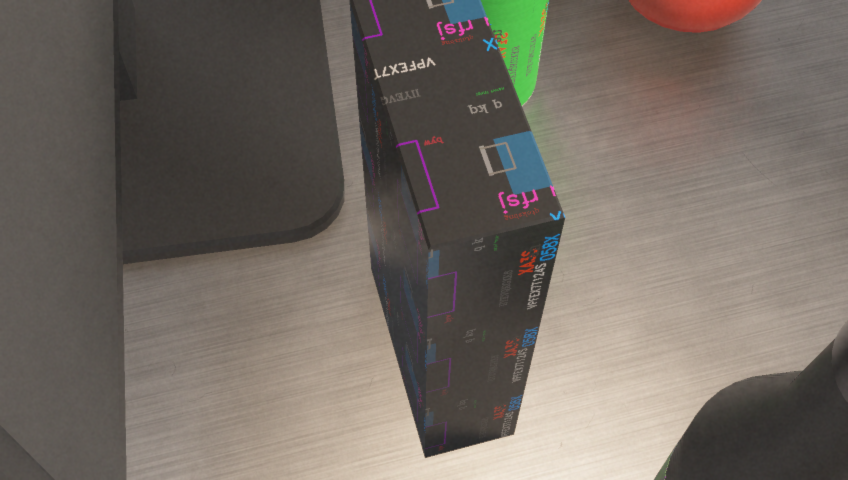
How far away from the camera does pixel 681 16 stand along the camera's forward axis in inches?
19.88

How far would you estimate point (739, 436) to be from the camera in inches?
10.62

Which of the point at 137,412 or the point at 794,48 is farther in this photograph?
the point at 794,48

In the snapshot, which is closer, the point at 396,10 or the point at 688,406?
the point at 396,10

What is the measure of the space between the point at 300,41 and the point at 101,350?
239mm

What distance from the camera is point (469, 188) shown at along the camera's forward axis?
290 mm

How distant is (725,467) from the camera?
0.896 feet

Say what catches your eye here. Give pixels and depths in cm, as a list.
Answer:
- box (452, 214): 28.6 cm

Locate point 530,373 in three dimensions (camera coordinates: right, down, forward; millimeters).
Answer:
(44, 56, 453)

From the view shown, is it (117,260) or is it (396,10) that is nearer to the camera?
(396,10)

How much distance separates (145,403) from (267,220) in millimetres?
93

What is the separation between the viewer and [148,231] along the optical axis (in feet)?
1.552

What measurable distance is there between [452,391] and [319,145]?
163 millimetres

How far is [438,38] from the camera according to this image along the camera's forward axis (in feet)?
1.032

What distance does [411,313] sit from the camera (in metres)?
0.357

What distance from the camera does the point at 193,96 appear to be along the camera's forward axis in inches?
20.01

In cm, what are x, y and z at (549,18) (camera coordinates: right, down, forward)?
(6.3, -11.1, 54.5)

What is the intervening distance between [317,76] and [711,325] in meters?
0.213
